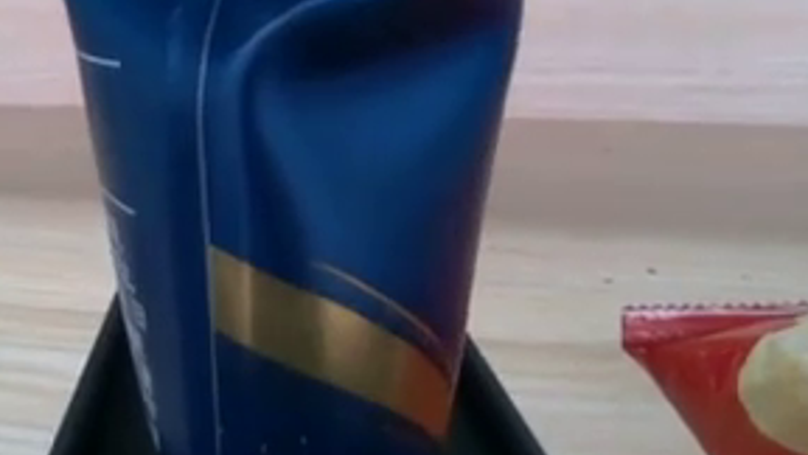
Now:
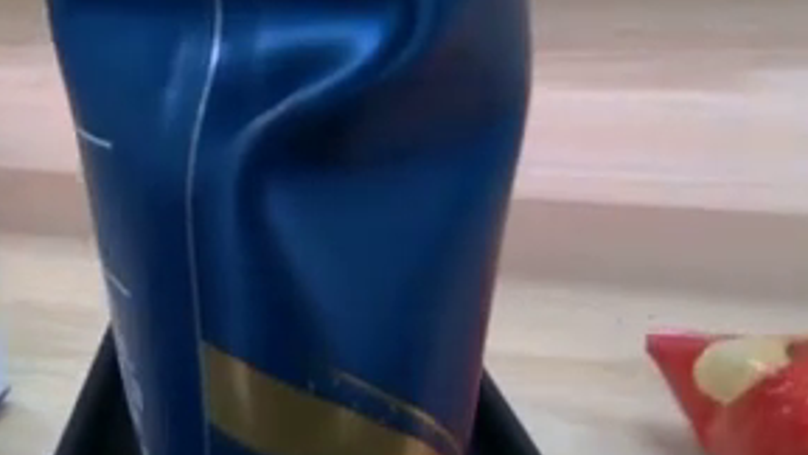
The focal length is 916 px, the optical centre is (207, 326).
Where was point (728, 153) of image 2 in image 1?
[711, 44]
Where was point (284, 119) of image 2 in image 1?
on the gripper
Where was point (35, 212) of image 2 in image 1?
out of view
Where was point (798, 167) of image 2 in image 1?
[802, 61]
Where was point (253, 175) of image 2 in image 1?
on the gripper
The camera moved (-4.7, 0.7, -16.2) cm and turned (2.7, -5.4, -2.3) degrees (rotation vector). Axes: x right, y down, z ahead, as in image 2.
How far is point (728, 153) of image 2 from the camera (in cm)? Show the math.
In image 1: (711, 44)
Lens distortion: small
Corrected for the turn = (711, 44) rotated by (-2.7, 5.4, 2.3) degrees = (833, 98)
Disparity in x = 833 - 728 = 105 px
Pixels from centre = 833 - 207 = 626 px
Depth = (focal length × move right - pixels from centre × move ahead) / disparity = (916 × (-4.7) - 626 × (-16.2)) / 105 = (-4305.2 - (-10141.2)) / 105 = 5836 / 105 = 55.6 cm
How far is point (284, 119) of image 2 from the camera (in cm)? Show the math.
In image 1: it moves with the camera, so can't triangulate
Estimated depth ≈ 5.6 cm
